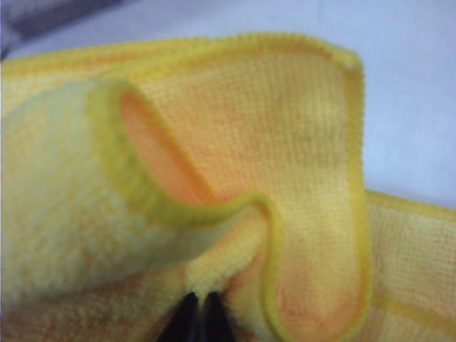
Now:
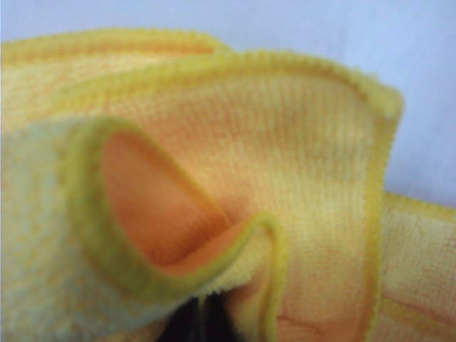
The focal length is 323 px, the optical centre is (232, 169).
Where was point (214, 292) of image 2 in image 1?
moved
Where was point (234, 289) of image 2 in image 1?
moved
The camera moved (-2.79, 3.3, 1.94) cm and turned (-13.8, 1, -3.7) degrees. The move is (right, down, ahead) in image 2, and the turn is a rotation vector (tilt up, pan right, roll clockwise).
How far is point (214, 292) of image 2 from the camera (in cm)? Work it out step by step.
In image 1: it moved, so can't triangulate
Depth by eye: about 9.1 cm
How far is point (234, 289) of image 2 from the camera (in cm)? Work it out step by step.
In image 1: it moved, so can't triangulate
Depth by eye: about 9.2 cm
